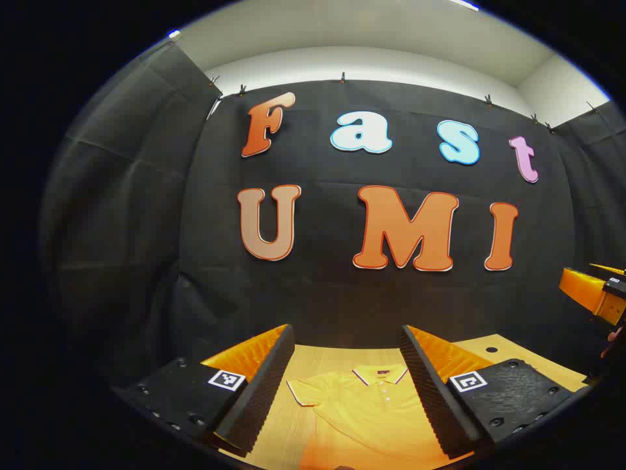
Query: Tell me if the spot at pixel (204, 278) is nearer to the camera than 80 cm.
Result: yes
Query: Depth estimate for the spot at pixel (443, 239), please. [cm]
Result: 48.4 cm
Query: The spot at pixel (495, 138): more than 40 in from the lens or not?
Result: no
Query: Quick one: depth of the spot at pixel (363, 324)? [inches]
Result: 20.4 in
